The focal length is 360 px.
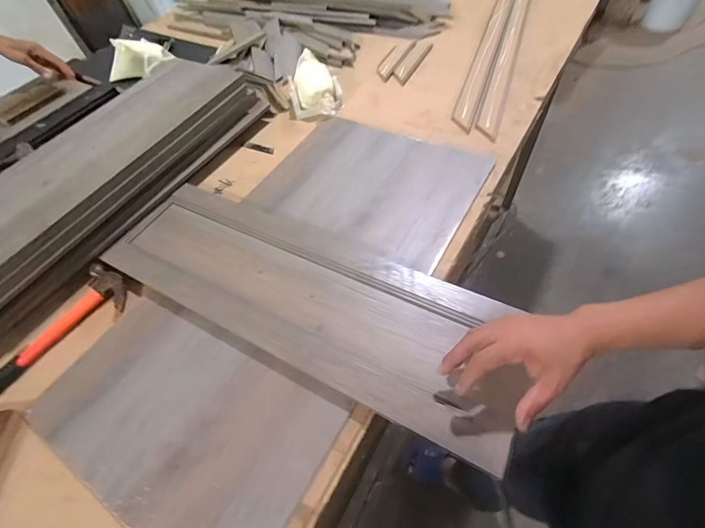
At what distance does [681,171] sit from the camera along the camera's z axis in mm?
1710

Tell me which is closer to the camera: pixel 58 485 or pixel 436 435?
pixel 436 435

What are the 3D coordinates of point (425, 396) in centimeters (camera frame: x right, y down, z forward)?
(8.5, 15.5, 41.7)

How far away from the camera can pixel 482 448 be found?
1.232 feet

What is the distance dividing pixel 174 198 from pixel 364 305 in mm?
419

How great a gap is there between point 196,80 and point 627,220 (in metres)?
1.835

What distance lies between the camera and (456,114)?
2.429 ft

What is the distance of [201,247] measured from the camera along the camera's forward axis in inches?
23.28

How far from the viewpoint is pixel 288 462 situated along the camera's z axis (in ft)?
1.351

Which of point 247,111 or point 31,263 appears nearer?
point 31,263

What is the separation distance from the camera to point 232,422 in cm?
44.1

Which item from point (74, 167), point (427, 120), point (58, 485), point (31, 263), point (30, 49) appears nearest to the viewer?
point (58, 485)

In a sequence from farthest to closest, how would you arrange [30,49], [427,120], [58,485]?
[30,49] > [427,120] > [58,485]

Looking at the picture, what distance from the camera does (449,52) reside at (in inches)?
35.80

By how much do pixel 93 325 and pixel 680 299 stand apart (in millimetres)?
724

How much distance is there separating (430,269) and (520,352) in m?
0.198

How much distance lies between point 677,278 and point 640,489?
1614mm

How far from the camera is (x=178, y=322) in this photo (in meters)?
0.525

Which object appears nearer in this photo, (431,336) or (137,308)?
(431,336)

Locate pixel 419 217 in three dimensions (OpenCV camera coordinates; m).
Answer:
(0.110, -0.076, 0.590)

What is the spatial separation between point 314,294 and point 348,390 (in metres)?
0.149

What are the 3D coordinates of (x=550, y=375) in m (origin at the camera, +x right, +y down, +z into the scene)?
(0.194, 0.109, 0.351)

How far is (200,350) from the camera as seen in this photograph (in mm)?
498
